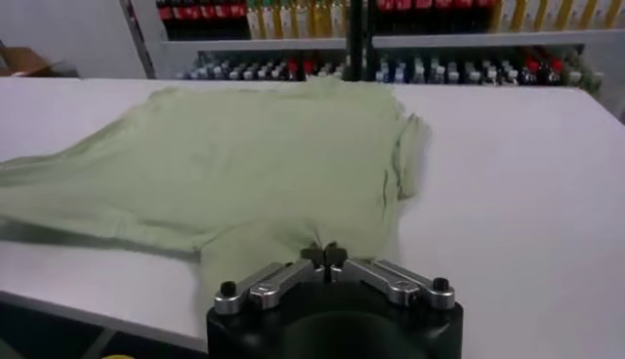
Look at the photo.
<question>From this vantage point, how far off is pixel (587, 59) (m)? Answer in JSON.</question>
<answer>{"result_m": 1.38}</answer>
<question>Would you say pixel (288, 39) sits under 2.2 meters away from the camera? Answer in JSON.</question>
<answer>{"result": true}</answer>
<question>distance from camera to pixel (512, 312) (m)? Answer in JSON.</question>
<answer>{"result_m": 0.28}</answer>
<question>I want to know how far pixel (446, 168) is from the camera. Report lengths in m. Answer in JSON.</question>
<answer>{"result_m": 0.44}</answer>
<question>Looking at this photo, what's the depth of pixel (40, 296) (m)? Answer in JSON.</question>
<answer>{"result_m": 0.32}</answer>
